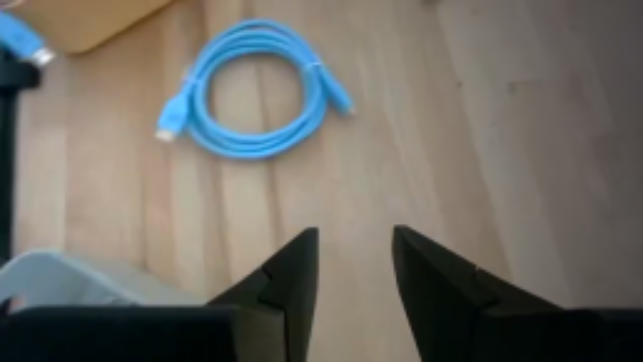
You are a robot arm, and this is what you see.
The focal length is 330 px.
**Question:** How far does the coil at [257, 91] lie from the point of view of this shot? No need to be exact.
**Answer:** 31 cm

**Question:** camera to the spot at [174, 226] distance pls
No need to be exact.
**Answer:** 28 cm

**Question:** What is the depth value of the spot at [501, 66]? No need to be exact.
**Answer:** 32 cm

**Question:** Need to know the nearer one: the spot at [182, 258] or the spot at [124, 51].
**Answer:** the spot at [182, 258]

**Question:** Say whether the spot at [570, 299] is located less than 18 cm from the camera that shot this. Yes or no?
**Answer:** no

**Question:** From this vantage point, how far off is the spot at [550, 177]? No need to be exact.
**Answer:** 29 cm

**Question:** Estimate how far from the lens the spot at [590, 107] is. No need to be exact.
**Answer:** 31 cm

